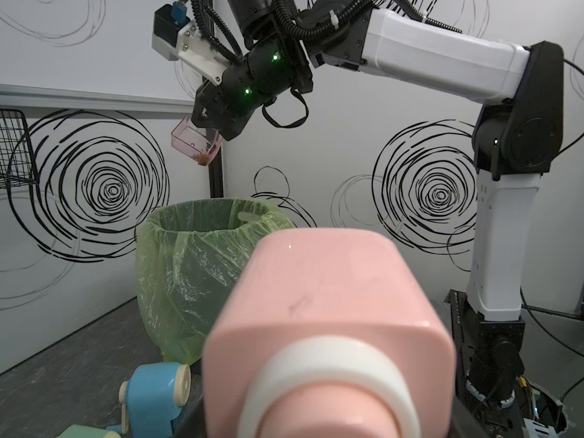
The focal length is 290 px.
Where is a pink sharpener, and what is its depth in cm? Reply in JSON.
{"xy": [329, 356], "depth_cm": 6.1}
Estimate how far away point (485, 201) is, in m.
0.394
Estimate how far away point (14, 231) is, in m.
0.509
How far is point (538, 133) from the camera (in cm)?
33.6
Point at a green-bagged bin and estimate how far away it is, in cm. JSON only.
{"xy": [198, 237], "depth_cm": 39.8}
